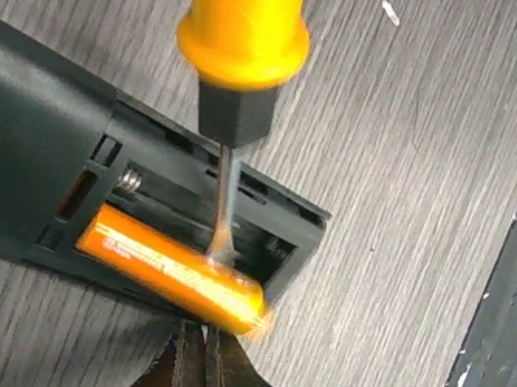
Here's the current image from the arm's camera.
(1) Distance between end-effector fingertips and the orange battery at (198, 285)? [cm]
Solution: Close to 3.2 centimeters.
